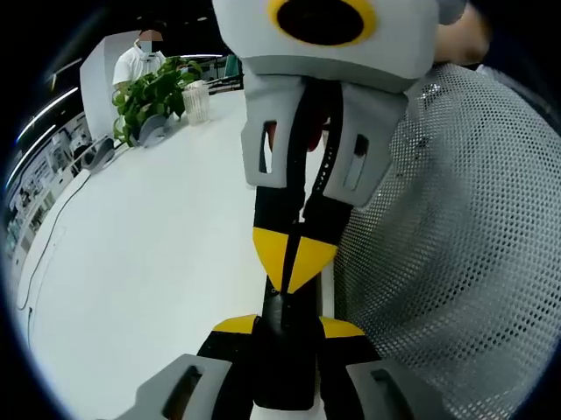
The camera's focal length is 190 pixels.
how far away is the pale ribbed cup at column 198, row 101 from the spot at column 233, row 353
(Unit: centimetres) approximately 58.1 cm
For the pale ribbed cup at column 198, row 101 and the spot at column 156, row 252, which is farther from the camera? the pale ribbed cup at column 198, row 101
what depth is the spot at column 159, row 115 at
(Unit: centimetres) approximately 35.8 cm
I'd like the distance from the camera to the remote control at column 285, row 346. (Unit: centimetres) approximately 9.9 cm
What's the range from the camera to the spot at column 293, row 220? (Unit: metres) approximately 0.102 m
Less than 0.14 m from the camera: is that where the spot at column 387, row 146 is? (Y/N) Y
